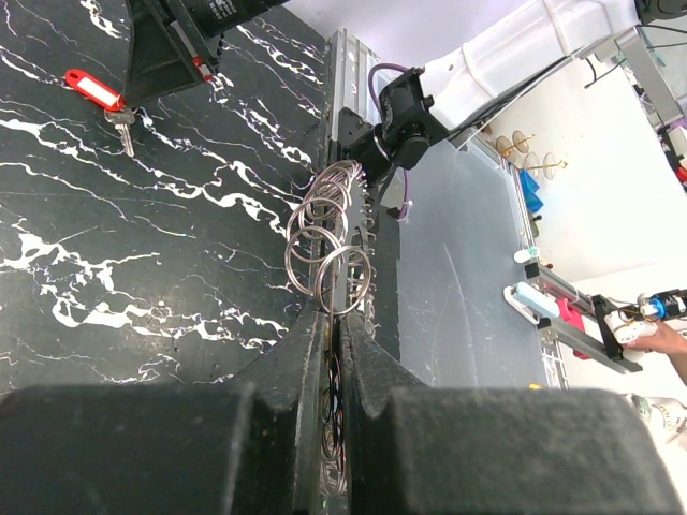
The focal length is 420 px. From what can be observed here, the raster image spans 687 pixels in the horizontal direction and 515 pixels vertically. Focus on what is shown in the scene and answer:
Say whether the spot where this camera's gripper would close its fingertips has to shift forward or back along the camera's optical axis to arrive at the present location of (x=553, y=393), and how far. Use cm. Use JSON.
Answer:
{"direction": "back", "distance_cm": 11.6}

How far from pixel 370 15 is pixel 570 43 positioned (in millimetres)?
392

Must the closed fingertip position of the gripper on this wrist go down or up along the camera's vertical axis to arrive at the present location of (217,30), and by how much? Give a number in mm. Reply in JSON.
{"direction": "up", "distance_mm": 204}

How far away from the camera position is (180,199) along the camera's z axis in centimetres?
38.5

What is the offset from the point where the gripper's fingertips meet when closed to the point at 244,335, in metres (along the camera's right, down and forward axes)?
(-0.080, 0.048, 0.227)

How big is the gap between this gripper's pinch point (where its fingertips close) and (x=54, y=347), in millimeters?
230

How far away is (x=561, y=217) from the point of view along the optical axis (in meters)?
2.41

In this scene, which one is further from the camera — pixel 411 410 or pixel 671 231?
pixel 671 231

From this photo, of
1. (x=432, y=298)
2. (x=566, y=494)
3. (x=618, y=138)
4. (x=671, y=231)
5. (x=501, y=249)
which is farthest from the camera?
(x=618, y=138)

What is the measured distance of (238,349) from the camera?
367 millimetres

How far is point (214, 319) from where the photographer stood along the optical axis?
36.3 cm

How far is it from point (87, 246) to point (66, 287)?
3.6 centimetres

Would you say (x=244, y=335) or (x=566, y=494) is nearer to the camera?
(x=566, y=494)

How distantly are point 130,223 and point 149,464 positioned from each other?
1.164 feet

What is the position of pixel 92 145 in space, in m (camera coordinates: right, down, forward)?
(-0.203, -0.096, 0.348)

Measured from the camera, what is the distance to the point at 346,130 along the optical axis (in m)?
0.59

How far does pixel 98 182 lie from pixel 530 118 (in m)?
2.98

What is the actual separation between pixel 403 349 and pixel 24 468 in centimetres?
50.1

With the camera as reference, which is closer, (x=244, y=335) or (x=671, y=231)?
(x=244, y=335)

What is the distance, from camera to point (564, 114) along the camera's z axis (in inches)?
101.95

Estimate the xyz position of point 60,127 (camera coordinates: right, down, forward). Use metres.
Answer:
(-0.223, -0.108, 0.336)

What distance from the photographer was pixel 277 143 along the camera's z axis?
19.74 inches

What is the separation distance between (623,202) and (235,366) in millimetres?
2440

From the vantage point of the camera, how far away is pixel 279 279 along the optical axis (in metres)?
0.42

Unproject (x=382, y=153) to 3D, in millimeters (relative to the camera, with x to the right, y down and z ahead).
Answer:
(58, -131, 516)

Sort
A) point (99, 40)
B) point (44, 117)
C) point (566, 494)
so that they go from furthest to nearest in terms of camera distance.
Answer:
point (99, 40) > point (44, 117) > point (566, 494)

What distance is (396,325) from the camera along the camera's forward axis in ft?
1.69
